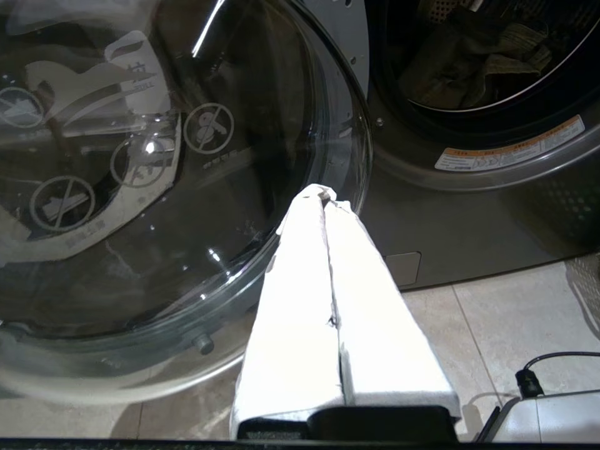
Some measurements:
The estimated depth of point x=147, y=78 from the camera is 33.1 centimetres.
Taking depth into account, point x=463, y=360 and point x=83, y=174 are 72.1 centimetres apart.
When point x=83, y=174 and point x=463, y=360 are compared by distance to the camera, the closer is point x=83, y=174.
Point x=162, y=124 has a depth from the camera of 35.6 centimetres.
